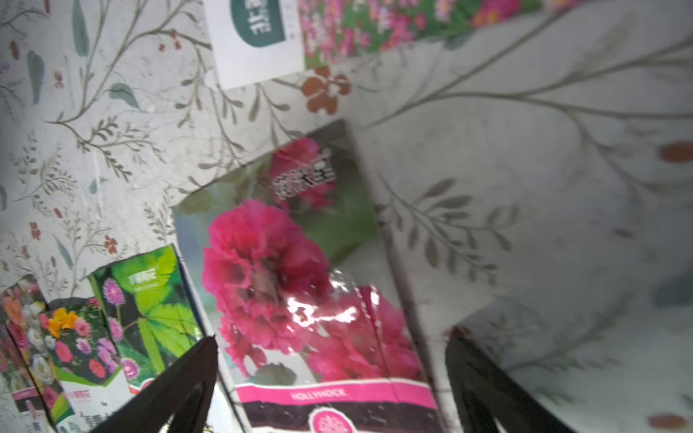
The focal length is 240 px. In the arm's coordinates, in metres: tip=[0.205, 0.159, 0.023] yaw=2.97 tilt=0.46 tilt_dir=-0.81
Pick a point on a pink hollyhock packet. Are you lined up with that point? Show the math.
Pink hollyhock packet: pixel (282, 247)
Going straight down, the gripper lands at: (350, 326)
Offset right in the image ≈ -0.033 m
Offset up in the image ≈ 0.031 m
Image right, in the arm's axes = (cos(yaw), sin(yaw)) = (cos(2.97), sin(2.97)) = (-0.985, 0.171)
Image up, in the arm's axes = (-sin(yaw), cos(yaw)) = (-0.171, -0.985)
Move = offset right * image right + offset up * image up = -0.033 * (-0.985, 0.171) + 0.031 * (-0.171, -0.985) = (0.027, -0.036) m
Target = tip + move = (0.205, 0.159) + (0.027, -0.036) = (0.232, 0.123) m
Distance to move = sqrt(0.027^2 + (-0.036)^2) = 0.045 m
Lined up (within 0.02 m)? 0.045 >= 0.02, so no
